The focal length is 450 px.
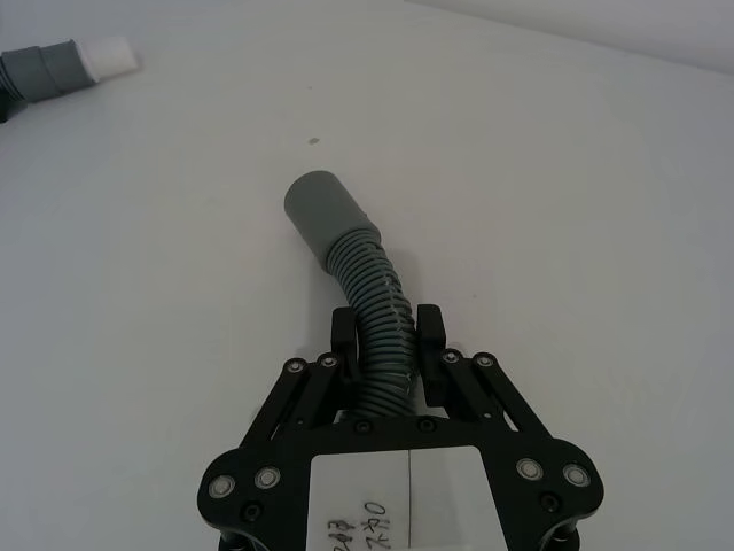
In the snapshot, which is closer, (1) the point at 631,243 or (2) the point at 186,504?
(2) the point at 186,504

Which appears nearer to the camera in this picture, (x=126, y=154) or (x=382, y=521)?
(x=382, y=521)

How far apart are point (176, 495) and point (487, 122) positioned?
0.25 m

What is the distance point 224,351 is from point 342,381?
66 millimetres

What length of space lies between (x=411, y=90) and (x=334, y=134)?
63 mm

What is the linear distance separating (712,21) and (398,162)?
235mm

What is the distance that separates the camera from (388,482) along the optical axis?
10.3cm

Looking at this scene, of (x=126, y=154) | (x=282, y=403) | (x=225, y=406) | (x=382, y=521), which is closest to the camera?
(x=382, y=521)

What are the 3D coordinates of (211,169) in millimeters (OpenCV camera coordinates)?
(-86, -58, 246)

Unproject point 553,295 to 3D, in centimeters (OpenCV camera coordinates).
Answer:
(8.6, 0.9, 21.0)

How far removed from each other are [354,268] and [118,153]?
16.7 centimetres

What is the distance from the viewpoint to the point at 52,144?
0.834 feet

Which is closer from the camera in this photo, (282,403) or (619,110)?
(282,403)

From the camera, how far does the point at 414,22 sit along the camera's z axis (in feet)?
1.05

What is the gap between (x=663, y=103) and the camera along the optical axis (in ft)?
0.90

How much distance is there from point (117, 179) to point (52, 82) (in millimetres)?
79

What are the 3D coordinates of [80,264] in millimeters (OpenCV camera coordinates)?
(-138, -5, 214)

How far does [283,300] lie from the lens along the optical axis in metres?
0.20

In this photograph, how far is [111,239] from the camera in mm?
221

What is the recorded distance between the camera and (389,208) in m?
0.24

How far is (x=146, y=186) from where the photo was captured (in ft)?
0.79

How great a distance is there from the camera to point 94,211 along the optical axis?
9.06 inches

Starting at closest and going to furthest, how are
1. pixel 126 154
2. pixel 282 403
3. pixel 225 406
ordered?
1. pixel 282 403
2. pixel 225 406
3. pixel 126 154
